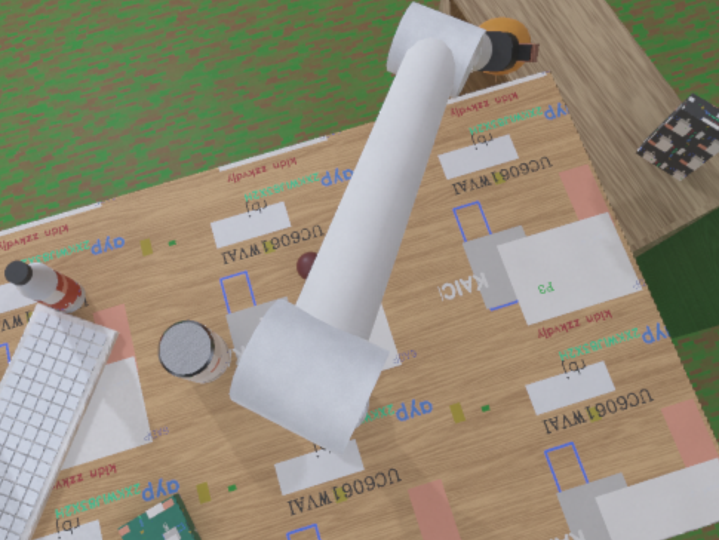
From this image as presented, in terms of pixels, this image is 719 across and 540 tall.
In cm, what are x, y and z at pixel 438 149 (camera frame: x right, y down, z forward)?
(12.1, -19.0, 98.5)

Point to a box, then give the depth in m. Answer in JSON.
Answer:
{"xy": [160, 537], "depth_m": 0.820}

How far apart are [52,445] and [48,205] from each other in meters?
1.241

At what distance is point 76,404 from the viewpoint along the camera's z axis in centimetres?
86.9

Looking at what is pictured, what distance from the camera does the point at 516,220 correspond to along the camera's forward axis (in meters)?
0.958

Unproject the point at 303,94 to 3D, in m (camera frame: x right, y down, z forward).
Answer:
(-0.180, -0.560, 1.983)

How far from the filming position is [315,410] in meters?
0.354

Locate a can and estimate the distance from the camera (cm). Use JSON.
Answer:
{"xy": [193, 352], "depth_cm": 79.5}

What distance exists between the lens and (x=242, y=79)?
1.994 metres

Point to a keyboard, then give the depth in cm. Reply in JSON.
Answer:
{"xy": [9, 468], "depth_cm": 84.7}

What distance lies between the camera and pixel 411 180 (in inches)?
18.92

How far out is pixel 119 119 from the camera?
1957 mm

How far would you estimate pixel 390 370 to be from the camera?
90.2cm

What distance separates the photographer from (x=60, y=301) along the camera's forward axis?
2.827ft
